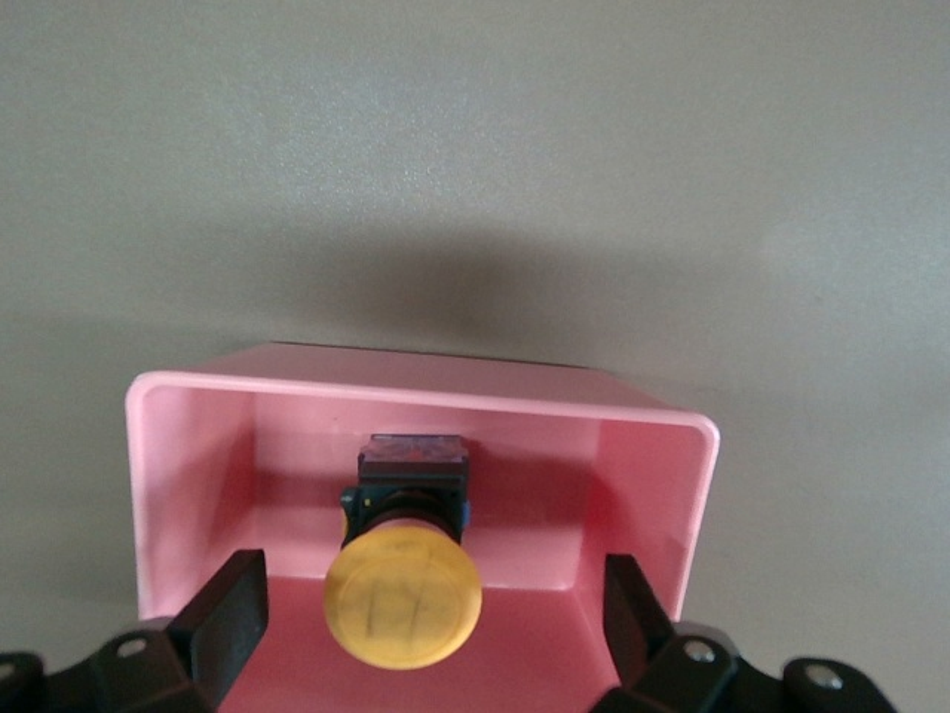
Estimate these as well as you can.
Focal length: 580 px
[request] How far would the fingers have to move in a straight line to touch the pink bin at pixel (416,392)?
[reply] 5.8 cm
[request] My fingers vs the yellow button at pixel (401,600): how far apart, left to right?
[reply] left by 0.8 cm
[request] What depth does the camera see the yellow button at pixel (401,600) at?
[reply] 13.5 cm
